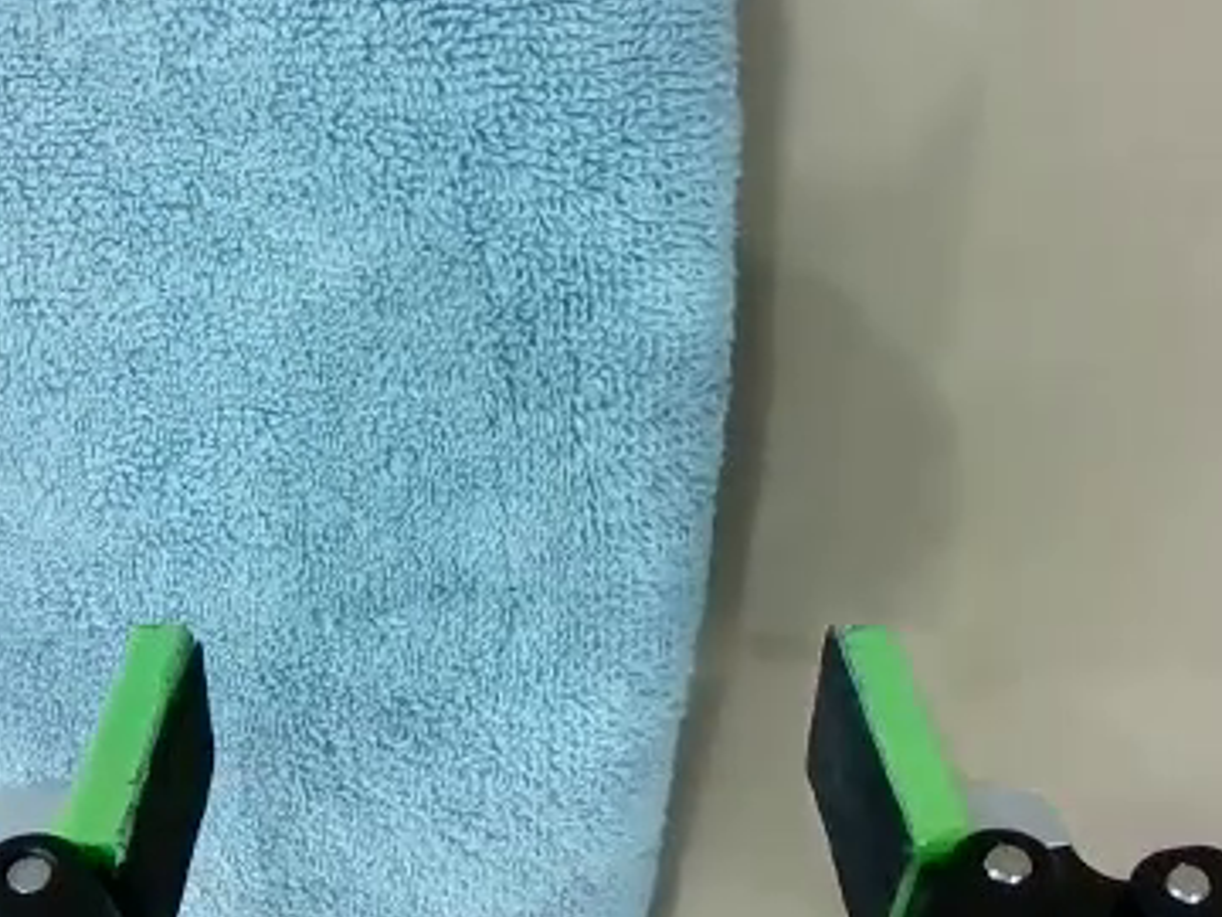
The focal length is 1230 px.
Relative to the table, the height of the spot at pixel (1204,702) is 0.000 meters.
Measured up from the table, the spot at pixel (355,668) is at 0.016 meters.
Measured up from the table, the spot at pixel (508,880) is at 0.017 meters.
